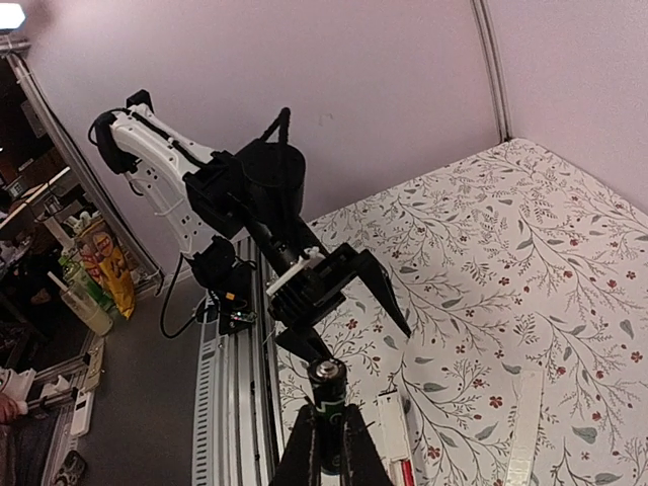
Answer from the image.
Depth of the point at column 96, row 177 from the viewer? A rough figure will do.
Approximately 699 mm.
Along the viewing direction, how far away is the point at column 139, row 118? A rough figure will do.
Approximately 408 mm.
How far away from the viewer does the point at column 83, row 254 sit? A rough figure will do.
Approximately 762 mm.
